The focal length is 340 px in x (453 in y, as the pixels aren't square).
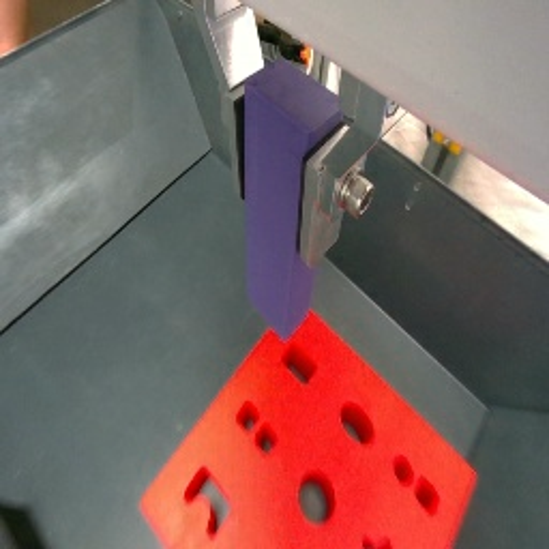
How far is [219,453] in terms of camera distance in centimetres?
32.8

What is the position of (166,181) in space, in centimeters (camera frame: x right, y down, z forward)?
(-16.2, -11.1, 53.1)

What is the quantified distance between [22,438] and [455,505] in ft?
1.512

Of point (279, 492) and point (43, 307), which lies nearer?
point (279, 492)

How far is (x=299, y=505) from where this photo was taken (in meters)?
0.342

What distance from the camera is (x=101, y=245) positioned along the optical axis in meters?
0.488

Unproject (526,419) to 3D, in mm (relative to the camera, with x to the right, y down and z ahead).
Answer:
(283, 119, 363)

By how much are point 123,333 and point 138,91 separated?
27.9 cm

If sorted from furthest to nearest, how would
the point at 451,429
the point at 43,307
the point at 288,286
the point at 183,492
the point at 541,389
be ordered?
the point at 43,307 > the point at 451,429 > the point at 541,389 > the point at 183,492 > the point at 288,286

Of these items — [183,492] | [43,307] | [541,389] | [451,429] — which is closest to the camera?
[183,492]

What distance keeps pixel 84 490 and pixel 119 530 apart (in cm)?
5.2

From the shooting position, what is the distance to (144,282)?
0.465 metres

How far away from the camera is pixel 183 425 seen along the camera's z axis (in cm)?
38.6

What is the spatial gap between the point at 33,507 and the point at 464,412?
19.22 inches

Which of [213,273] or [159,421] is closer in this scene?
[159,421]

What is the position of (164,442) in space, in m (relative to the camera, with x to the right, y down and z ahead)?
(-0.118, 0.144, 0.378)

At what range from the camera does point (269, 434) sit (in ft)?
1.160

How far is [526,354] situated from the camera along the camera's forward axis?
1.134ft

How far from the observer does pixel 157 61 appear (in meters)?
0.523

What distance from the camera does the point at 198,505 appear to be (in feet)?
1.012

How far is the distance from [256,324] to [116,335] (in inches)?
7.12

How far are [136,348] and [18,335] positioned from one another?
0.155 m
